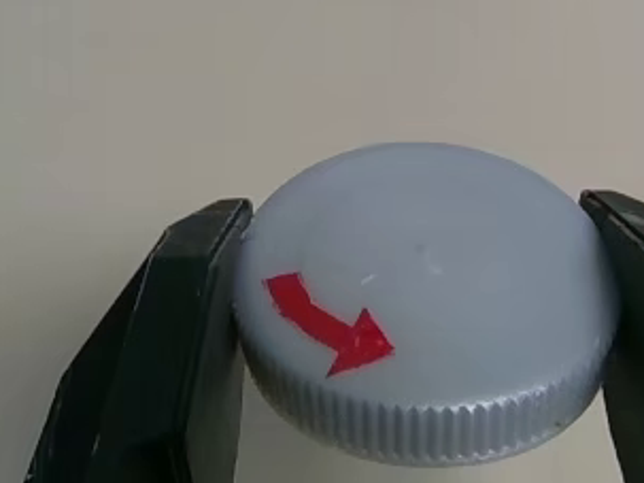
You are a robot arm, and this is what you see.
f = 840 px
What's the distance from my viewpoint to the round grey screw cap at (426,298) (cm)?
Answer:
10.2 centimetres
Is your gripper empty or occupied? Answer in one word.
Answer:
Occupied
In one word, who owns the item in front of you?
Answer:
Unknown
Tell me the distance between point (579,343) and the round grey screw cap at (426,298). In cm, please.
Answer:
1.9 centimetres
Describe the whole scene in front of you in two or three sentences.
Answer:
A round, pale grey cap with a ridged rim and a red curved arrow on its top sits between two dark gripper fingers. Behind it is a plain beige surface with nothing else on it.
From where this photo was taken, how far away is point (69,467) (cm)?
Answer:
8.0 centimetres
